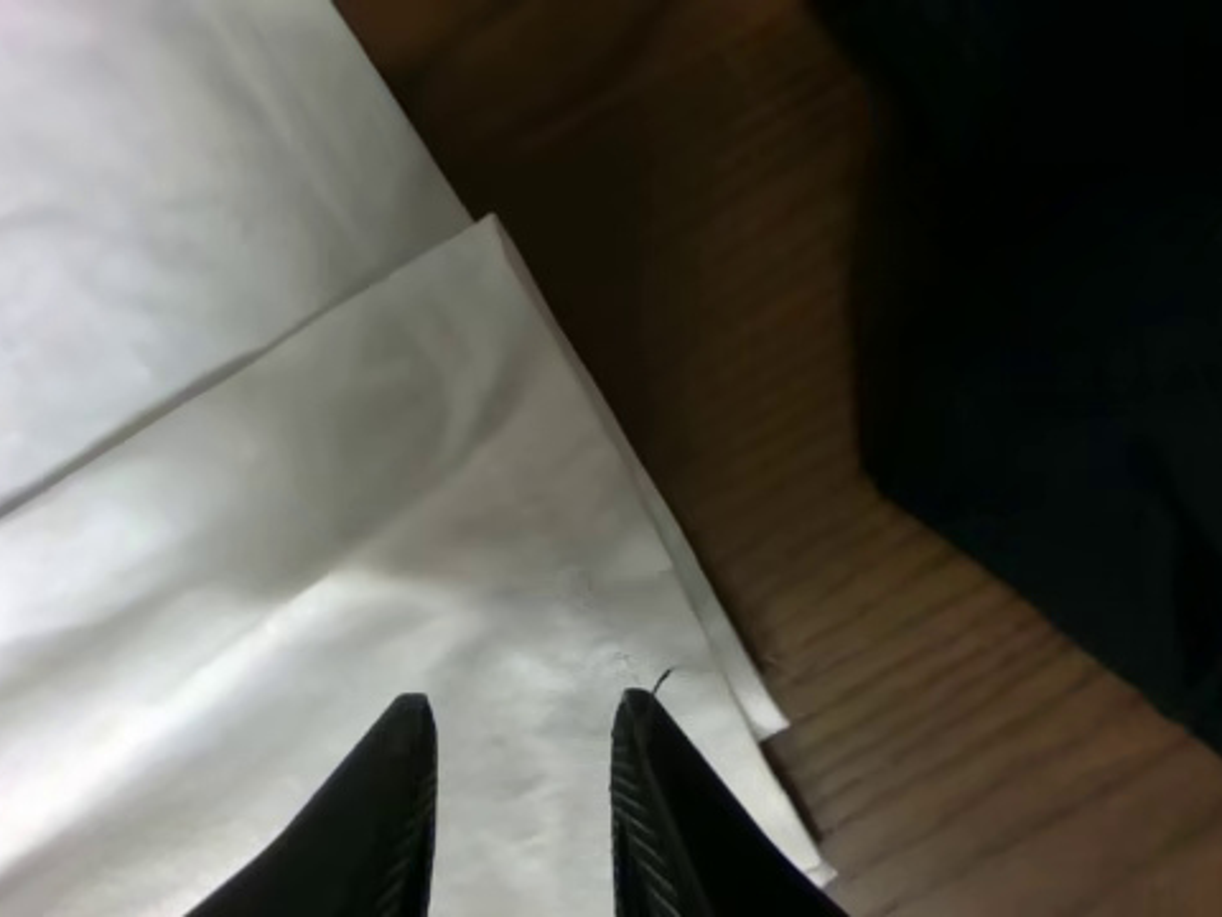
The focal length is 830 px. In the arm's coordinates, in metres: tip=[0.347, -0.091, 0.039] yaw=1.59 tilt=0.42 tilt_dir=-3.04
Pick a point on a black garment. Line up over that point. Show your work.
Black garment: pixel (1101, 268)
Where the gripper would land: (535, 652)
Offset right in the picture ≈ 0.073 m
Offset up in the picture ≈ 0.059 m
Picture right, in the arm's axes = (cos(yaw), sin(yaw)) = (cos(1.59), sin(1.59)) = (-0.019, 1.000)
Picture up, in the arm's axes = (-sin(yaw), cos(yaw)) = (-1.000, -0.019)
Move = offset right × picture right + offset up × picture up = 0.073 × (-0.019, 1.000) + 0.059 × (-1.000, -0.019) = (-0.060, 0.072) m
New position = tip + move = (0.347, -0.091) + (-0.060, 0.072) = (0.287, -0.019) m
Distance to move = √((-0.060)² + 0.072²) = 0.094 m
Lined up before moving (within 0.02 m)? 0.094 ≥ 0.02, so no
